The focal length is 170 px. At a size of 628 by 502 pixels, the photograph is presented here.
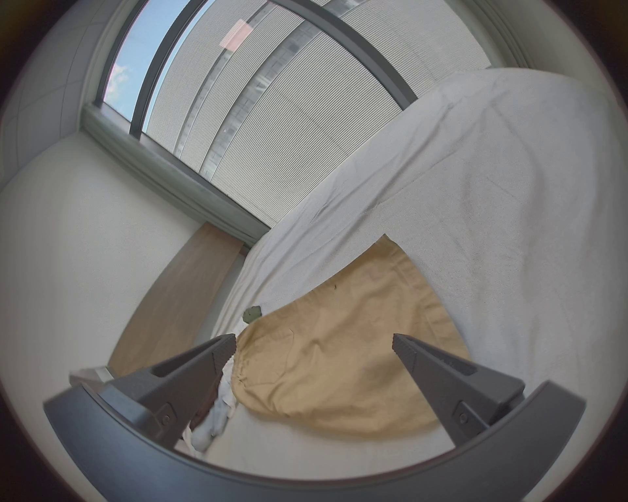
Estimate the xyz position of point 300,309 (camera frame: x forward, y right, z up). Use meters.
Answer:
(0.346, -0.029, -0.120)

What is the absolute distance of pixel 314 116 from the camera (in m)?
0.875

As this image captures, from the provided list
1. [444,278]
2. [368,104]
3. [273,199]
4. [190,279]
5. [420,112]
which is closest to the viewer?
[444,278]

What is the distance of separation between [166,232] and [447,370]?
1552 millimetres

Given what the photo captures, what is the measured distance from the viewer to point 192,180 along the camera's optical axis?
106.6 centimetres

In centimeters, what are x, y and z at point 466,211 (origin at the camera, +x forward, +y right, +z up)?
(19.4, 22.7, 6.0)

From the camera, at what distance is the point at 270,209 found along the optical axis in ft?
4.358

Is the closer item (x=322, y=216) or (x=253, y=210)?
(x=322, y=216)

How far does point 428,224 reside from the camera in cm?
24.2

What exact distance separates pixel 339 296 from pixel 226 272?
1174 millimetres

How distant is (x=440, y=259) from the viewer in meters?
0.198

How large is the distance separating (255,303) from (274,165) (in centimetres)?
93.6

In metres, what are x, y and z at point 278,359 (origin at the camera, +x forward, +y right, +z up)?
(0.295, -0.068, -0.210)

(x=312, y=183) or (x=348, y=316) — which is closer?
(x=348, y=316)

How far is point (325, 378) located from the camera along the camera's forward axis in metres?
0.196

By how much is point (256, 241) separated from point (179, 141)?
1082 mm

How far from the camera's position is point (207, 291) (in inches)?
40.46

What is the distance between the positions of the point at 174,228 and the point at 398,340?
1557 mm

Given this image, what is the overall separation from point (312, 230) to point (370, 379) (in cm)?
50.1

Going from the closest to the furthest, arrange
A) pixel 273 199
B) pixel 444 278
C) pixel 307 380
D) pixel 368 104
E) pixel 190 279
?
1. pixel 444 278
2. pixel 307 380
3. pixel 368 104
4. pixel 190 279
5. pixel 273 199

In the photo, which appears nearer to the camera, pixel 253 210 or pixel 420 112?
pixel 420 112

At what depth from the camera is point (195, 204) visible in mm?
1162

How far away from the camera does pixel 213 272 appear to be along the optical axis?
1.129 metres
